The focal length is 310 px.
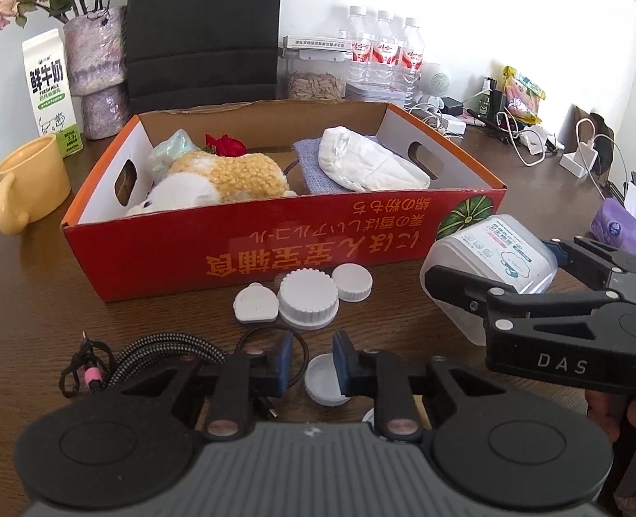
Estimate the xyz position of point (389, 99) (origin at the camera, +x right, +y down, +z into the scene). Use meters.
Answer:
(0.132, -0.291, 0.498)

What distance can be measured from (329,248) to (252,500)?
173 mm

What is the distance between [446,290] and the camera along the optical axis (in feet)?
0.475

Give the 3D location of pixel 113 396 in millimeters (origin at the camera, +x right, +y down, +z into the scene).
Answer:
(-53, 36, 61)

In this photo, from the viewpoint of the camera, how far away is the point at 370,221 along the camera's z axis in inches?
7.74

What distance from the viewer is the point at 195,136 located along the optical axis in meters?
0.328

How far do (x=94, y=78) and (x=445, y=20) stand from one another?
726 millimetres

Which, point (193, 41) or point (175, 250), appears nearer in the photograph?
point (175, 250)

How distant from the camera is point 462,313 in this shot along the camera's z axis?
0.148 metres

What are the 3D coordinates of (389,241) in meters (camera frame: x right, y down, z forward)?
(0.051, -0.012, 0.217)

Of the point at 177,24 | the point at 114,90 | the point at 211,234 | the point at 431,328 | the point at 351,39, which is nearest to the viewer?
the point at 211,234

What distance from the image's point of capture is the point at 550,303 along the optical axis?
0.329ft

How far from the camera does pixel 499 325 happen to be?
9.9 cm

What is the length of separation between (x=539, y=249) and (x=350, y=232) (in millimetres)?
129

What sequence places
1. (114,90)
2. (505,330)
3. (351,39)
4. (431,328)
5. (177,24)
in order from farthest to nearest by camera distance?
(351,39)
(114,90)
(177,24)
(431,328)
(505,330)

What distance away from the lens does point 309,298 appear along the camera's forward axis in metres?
0.186

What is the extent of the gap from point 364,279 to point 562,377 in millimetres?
147

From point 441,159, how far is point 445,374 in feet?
0.873

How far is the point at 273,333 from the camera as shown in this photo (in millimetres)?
183

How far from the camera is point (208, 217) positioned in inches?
6.25

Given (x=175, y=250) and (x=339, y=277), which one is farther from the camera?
(x=339, y=277)

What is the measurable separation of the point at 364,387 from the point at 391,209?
12.8cm

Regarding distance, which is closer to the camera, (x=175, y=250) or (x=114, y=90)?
(x=175, y=250)
